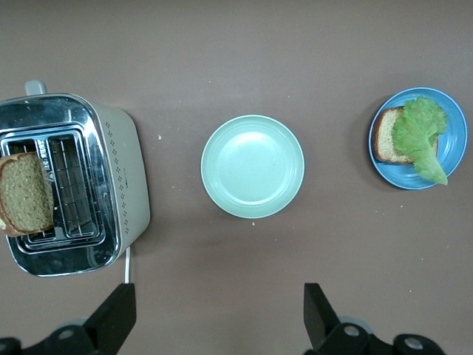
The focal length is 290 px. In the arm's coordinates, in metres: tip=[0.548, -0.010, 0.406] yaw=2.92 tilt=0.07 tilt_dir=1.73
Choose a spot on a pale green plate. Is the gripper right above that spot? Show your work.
Pale green plate: at (253, 166)
Going straight down, the gripper lands at: (228, 181)
Error right in the image ≈ 0.049 m
Error up in the image ≈ 0.030 m
Image right, in the arm's axes = (cos(yaw), sin(yaw)) = (cos(2.92), sin(2.92)) = (-0.976, 0.220)
Image up, in the arm's axes = (-sin(yaw), cos(yaw)) = (-0.220, -0.976)
Move = error right × image right + error up × image up = 0.049 × (-0.976, 0.220) + 0.030 × (-0.220, -0.976) = (-0.054, -0.018) m
Target = tip + move = (0.548, -0.010) + (-0.054, -0.018) = (0.494, -0.028) m
Distance to move = √((-0.054)² + (-0.018)²) = 0.057 m
Lined up (within 0.02 m)? 0.057 ≥ 0.02, so no
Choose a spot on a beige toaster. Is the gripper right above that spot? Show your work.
Beige toaster: at (122, 178)
Going straight down, the gripper lands at: (228, 181)
Error right in the image ≈ -0.157 m
Error up in the image ≈ 0.028 m
Image right, in the arm's axes = (cos(yaw), sin(yaw)) = (cos(2.92), sin(2.92)) = (-0.976, 0.220)
Image up, in the arm's axes = (-sin(yaw), cos(yaw)) = (-0.220, -0.976)
Move = error right × image right + error up × image up = -0.157 × (-0.976, 0.220) + 0.028 × (-0.220, -0.976) = (0.147, -0.062) m
Target = tip + move = (0.548, -0.010) + (0.147, -0.062) = (0.695, -0.072) m
Distance to move = √(0.147² + (-0.062)²) = 0.160 m
Lined up (within 0.02 m)? 0.160 ≥ 0.02, so no
